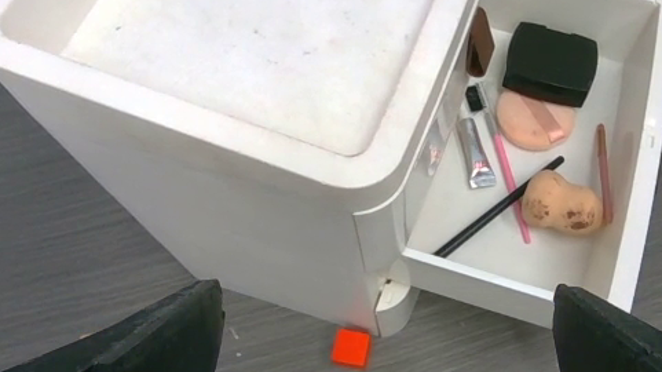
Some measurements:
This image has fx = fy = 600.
1. Please indicate whether the black compact is to the left or right of the robot's gripper in the image.
Right
2. Down or up: in the picture, where is the small tube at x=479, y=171 compared with the black compact?
Down
3. Tell me: which way should the gripper move sideways to line up with the small tube, left or right?
Right
